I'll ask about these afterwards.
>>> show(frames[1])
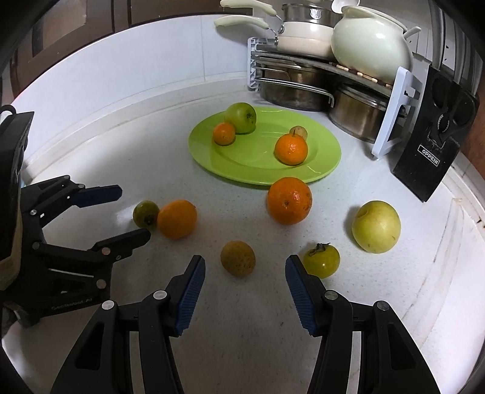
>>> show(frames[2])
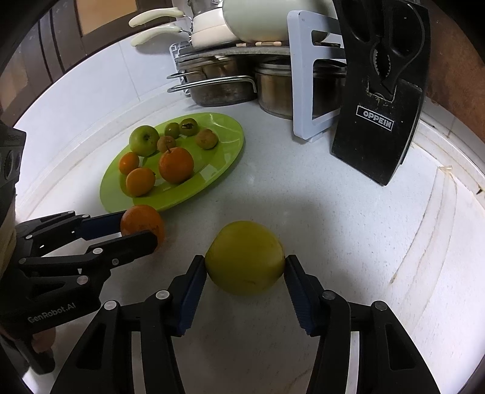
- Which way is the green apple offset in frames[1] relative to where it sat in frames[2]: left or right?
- right
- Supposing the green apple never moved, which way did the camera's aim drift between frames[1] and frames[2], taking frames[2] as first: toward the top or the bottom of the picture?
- the top
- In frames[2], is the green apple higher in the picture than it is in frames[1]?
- yes
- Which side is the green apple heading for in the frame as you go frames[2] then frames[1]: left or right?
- right
